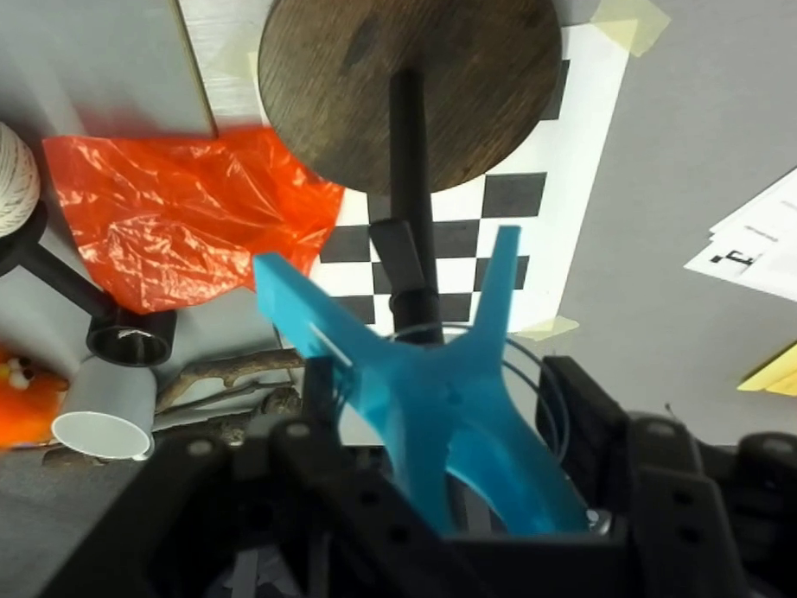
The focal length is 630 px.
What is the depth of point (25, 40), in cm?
36.8
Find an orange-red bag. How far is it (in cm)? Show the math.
Pixel: (181, 205)
Edges: (70, 226), (337, 214)
Span in pixels = sqrt((337 - 70)**2 + (226 - 214)**2) = 267 px
True span ~ 18.6 cm
Distance = focal length * true span / span in pixels = 630 * 18.6 / 267 = 43.9 cm
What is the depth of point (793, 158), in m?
0.401
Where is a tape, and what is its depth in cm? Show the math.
Pixel: (550, 328)
Edges: (523, 337), (572, 320)
Span in pixels = sqrt((572 - 523)**2 + (337 - 320)**2) = 52 px
True span ~ 4.4 cm
Distance = focal length * true span / span in pixels = 630 * 4.4 / 52 = 53.3 cm
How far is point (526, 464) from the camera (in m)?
0.144
